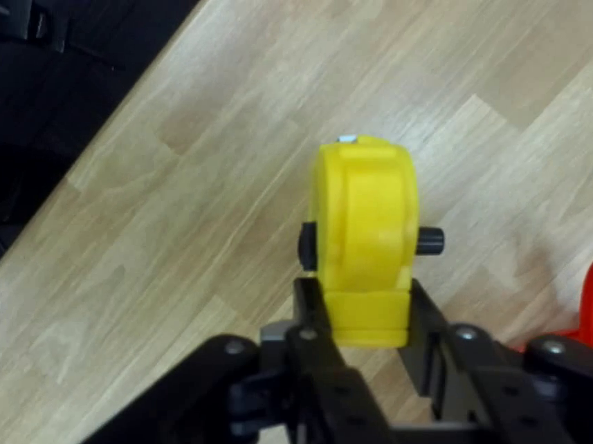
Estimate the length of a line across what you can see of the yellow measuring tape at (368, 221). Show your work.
Physical size ≈ 6.3 cm
Edge pixels: (354, 347), (389, 143)
Apparent size = √((389 − 354)² + (347 − 143)²) = 207 px
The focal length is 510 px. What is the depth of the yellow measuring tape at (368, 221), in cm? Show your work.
Distance from the camera = focal length × physical size ÷ apparent size = 510 × 6.3 ÷ 207 = 15.5 cm
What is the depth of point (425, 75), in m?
0.225
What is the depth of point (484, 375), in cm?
10.2
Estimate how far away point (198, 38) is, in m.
0.235
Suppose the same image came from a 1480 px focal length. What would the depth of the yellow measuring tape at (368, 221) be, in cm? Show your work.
Distance from the camera = focal length × physical size ÷ apparent size = 1480 × 6.3 ÷ 207 = 45.0 cm
